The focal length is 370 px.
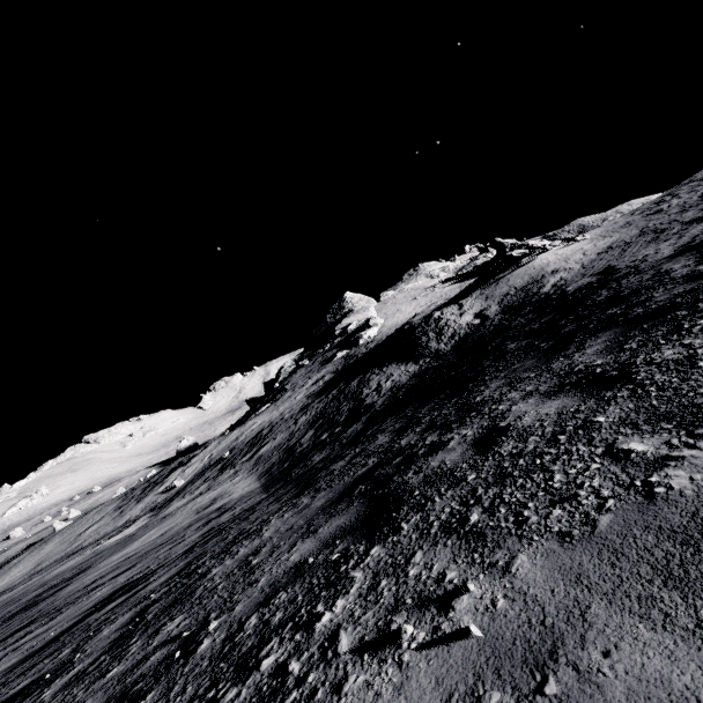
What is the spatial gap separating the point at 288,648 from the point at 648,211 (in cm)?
2769

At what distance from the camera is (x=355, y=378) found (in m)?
25.1

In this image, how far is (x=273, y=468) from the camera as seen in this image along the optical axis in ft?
52.0

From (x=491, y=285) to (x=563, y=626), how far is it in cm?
2598

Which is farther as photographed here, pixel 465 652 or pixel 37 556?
pixel 37 556

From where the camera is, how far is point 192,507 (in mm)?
15802

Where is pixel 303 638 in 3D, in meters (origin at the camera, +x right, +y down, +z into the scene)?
(-0.22, 1.34, 1.73)

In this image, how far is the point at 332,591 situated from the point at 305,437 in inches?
642

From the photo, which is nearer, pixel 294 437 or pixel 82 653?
pixel 82 653

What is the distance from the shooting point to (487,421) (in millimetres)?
3920

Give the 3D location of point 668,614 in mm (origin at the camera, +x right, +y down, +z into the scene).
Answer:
(811, 673, 949)

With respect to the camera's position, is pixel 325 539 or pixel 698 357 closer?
pixel 698 357

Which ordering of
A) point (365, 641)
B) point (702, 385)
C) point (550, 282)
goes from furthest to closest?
point (550, 282)
point (702, 385)
point (365, 641)

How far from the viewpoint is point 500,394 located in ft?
16.4

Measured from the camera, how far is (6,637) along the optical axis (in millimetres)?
7723

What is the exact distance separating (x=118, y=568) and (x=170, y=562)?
4.53m

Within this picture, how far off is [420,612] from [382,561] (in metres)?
0.64

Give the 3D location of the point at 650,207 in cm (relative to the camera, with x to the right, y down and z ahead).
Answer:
(1817, -873, 2238)

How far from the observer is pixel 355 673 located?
1.33m

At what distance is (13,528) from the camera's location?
7714cm

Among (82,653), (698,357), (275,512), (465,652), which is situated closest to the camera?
(465,652)

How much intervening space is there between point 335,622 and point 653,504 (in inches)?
55.6

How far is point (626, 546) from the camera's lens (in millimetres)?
1237
